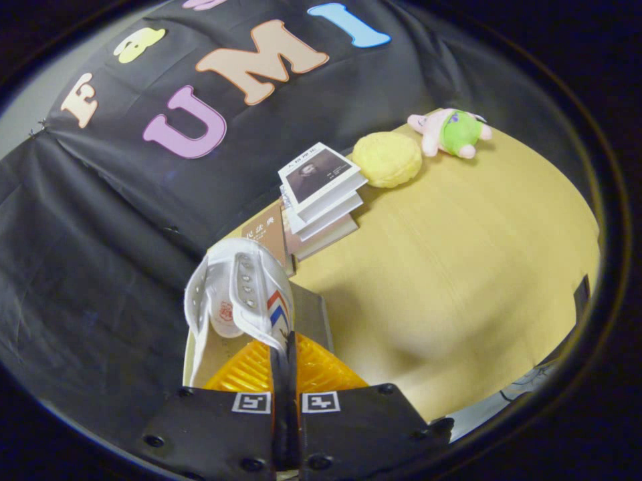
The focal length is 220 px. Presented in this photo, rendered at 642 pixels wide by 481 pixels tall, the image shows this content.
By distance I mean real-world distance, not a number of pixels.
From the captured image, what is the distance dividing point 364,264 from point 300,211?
17.8 cm

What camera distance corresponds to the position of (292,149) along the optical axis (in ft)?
2.556

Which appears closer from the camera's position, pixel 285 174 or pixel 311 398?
pixel 311 398

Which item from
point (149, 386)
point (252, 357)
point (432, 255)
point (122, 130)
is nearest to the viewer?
point (252, 357)

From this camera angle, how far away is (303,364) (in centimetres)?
10.2

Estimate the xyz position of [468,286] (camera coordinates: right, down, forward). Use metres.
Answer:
(0.242, 0.079, 0.288)

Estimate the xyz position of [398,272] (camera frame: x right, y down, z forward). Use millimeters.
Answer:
(141, 64, 374)

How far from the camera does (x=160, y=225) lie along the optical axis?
85.6 cm

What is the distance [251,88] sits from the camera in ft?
1.818

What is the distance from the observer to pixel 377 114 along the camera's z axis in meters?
0.675

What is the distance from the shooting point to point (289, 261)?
50.5cm

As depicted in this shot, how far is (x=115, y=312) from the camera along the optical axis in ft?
1.648

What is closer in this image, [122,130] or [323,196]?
[323,196]

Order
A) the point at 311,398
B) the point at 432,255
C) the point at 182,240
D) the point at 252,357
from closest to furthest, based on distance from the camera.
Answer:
the point at 311,398
the point at 252,357
the point at 432,255
the point at 182,240

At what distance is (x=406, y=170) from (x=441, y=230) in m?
0.169

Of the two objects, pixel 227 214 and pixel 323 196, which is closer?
pixel 323 196

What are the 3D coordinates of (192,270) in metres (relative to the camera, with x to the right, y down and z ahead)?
(-0.621, 0.169, 0.933)

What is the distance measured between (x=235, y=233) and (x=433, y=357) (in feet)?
2.599

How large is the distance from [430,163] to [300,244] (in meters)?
0.406

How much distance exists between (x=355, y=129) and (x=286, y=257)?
614 mm

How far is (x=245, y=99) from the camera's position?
588 millimetres

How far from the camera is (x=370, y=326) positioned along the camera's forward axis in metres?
0.340

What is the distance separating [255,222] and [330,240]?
0.998 feet
